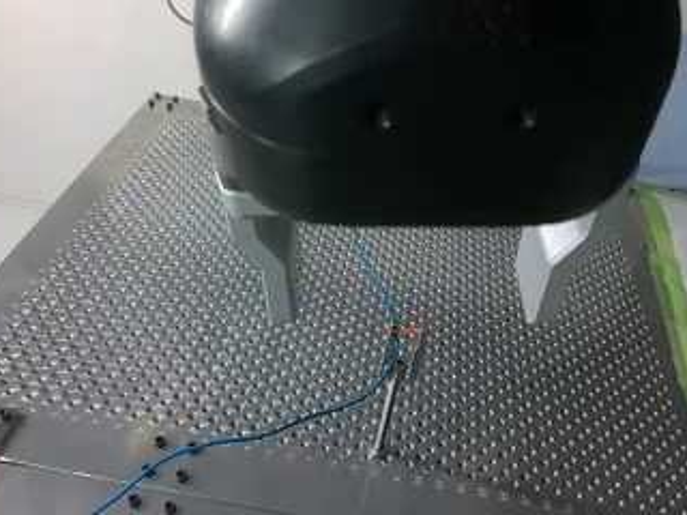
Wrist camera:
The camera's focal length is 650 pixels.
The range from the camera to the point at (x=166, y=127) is 105.0 centimetres.
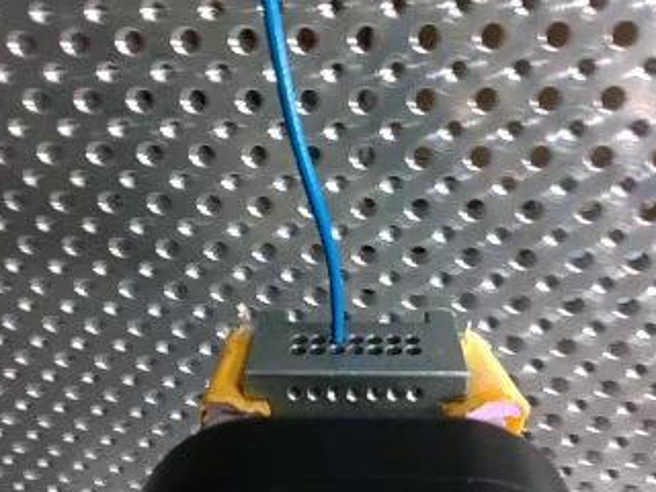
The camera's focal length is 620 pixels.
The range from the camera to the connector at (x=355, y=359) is 12.4 centimetres.
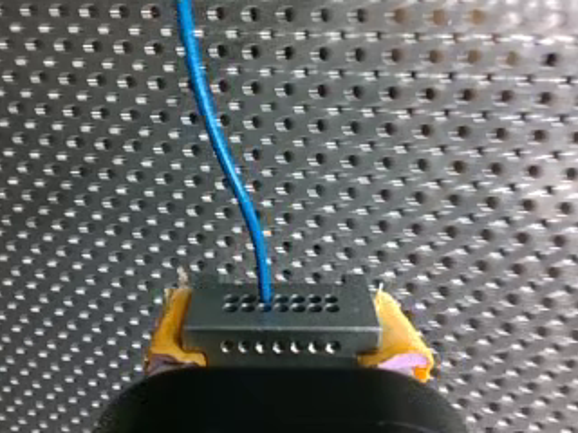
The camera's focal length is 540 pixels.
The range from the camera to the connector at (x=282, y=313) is 12.4 centimetres.
